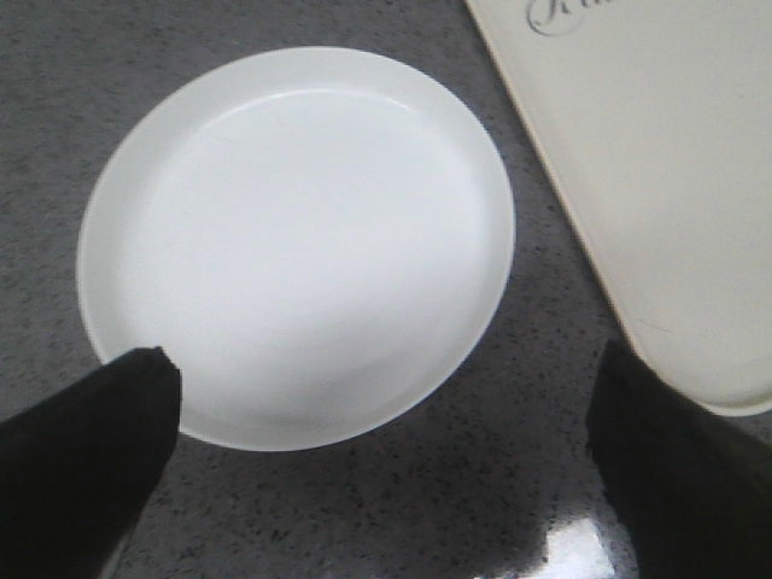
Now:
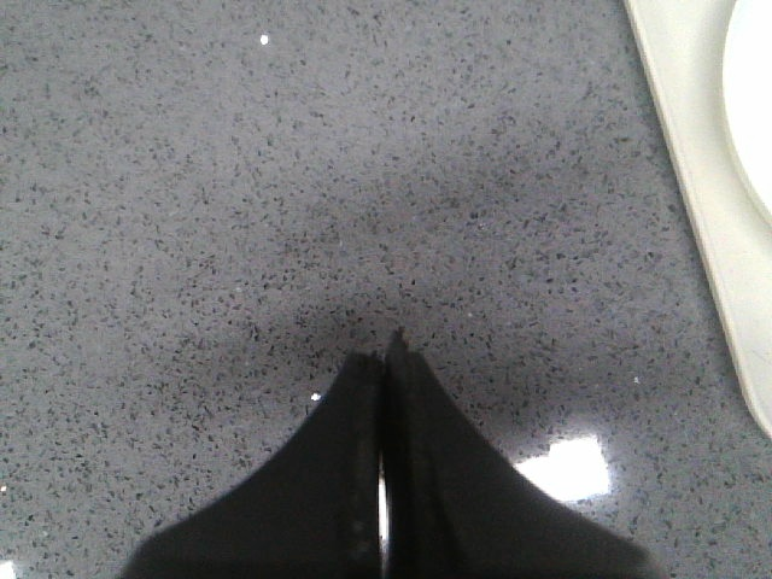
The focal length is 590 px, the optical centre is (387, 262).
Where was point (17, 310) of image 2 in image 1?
out of view
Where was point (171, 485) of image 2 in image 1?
hidden
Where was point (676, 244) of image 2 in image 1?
[556, 233]
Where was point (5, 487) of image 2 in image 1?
out of view
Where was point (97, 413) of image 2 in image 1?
hidden
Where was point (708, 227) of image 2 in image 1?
[581, 215]
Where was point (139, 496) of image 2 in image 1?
hidden
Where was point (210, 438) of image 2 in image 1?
hidden
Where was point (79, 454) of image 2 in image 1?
hidden
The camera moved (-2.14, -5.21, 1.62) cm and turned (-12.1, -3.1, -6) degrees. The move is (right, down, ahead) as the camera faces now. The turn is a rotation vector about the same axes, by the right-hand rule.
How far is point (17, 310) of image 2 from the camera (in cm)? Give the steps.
Same point in image 1: out of view, so can't triangulate
Estimated depth ≈ 25.7 cm
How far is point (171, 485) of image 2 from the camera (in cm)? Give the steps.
Same point in image 1: hidden, so can't triangulate
Estimated depth ≈ 23.9 cm
